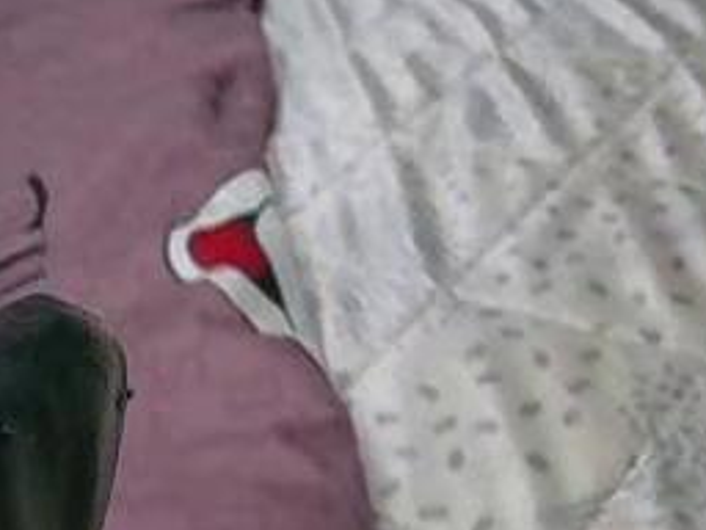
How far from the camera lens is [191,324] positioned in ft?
1.161

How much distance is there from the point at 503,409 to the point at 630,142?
0.578 ft

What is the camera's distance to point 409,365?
366 mm

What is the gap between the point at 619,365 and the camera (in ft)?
1.135

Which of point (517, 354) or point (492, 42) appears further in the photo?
point (492, 42)

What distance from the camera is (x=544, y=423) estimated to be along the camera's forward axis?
0.329m

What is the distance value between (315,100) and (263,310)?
0.728 ft

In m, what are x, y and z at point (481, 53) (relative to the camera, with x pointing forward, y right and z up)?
(0.574, 0.065, 0.107)

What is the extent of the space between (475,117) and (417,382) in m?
0.191

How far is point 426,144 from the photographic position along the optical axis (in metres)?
0.502

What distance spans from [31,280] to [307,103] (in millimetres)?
198

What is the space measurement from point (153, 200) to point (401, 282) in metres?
0.104

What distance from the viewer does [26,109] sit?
57.1 centimetres

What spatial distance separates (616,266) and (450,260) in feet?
0.199

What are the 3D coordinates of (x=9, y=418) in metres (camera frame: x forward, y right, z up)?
(0.074, -0.022, -0.010)

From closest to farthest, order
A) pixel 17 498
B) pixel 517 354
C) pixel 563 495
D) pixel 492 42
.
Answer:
pixel 17 498, pixel 563 495, pixel 517 354, pixel 492 42

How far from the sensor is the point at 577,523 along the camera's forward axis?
293 millimetres

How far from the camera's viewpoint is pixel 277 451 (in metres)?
0.288

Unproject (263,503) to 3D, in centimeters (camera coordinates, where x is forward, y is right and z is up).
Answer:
(26.0, -2.1, -5.6)

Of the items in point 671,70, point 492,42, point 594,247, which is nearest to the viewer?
point 594,247

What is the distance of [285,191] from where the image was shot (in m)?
0.488

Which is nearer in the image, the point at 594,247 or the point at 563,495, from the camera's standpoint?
the point at 563,495
